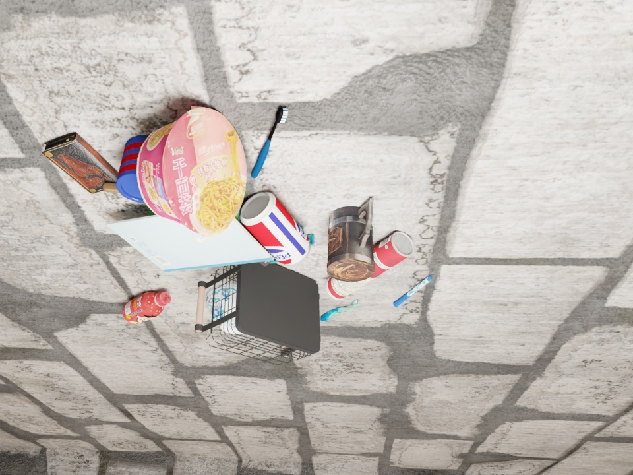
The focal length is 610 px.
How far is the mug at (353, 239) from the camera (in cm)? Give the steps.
Opposite edges: (350, 206), (350, 281)
True size ≈ 12.8 cm
Size in pixels = 281 − 206 = 75 px
Distance = focal length × true size / size in pixels = 610 × 12.8 / 75 = 104.1 cm
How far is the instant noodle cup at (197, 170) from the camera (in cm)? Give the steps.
Opposite edges: (205, 107), (205, 236)
True size ≈ 18.7 cm
Size in pixels = 236 − 107 = 129 px
Distance = focal length × true size / size in pixels = 610 × 18.7 / 129 = 88.4 cm
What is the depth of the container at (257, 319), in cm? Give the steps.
Opposite edges: (196, 312), (319, 312)
True size ≈ 25.3 cm
Size in pixels = 319 − 196 = 123 px
Distance = focal length × true size / size in pixels = 610 × 25.3 / 123 = 125.5 cm
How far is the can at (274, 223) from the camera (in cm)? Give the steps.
Opposite edges: (249, 197), (301, 260)
True size ≈ 14.1 cm
Size in pixels = √((301 − 249)² + (260 − 197)²) = 82 px
Distance = focal length × true size / size in pixels = 610 × 14.1 / 82 = 104.9 cm
